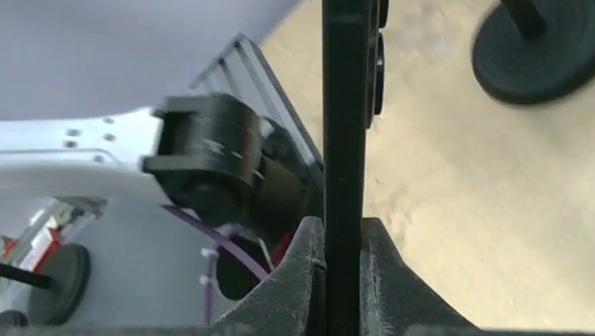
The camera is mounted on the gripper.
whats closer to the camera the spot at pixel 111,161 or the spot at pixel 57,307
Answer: The spot at pixel 111,161 is the nearer one.
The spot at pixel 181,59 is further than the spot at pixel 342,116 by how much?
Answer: The spot at pixel 181,59 is 61.6 centimeters farther back.
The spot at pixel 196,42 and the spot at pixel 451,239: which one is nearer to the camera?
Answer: The spot at pixel 451,239 is closer to the camera.
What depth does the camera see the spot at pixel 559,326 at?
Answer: 32.0 centimeters.
